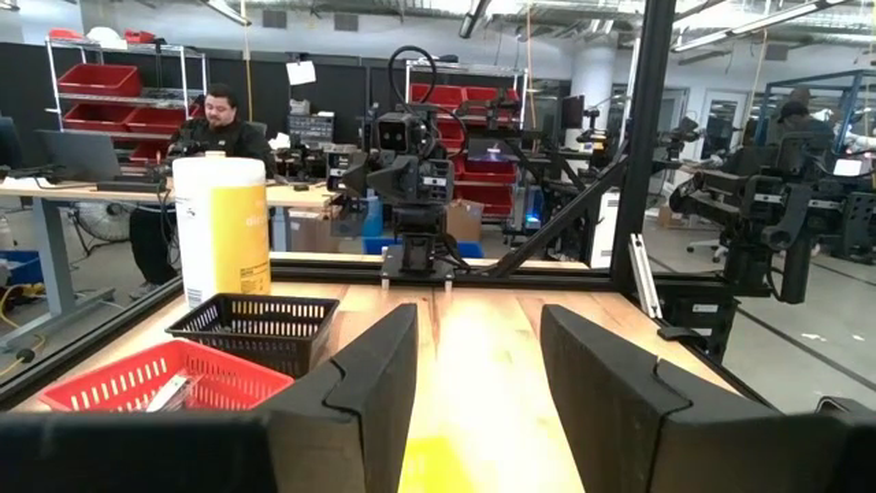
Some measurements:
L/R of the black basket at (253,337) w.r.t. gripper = left
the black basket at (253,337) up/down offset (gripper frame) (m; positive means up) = -0.178
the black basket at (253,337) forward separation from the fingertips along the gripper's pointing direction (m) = 0.291
